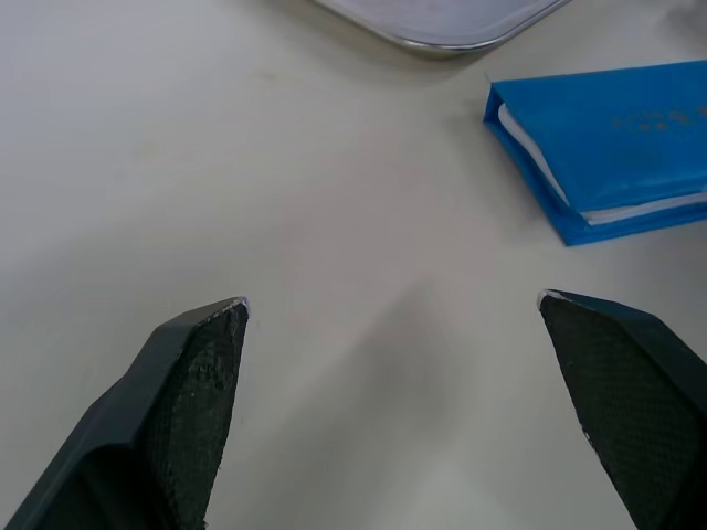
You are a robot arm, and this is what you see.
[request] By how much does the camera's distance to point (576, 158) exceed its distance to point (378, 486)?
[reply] 5.3 centimeters
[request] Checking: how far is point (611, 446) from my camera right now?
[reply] 7.6 centimeters
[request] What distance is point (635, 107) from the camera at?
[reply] 19.0 centimeters
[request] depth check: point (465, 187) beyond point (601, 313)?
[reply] yes
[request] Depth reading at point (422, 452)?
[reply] 12.3 centimeters
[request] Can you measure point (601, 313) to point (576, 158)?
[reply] 11.3 centimeters
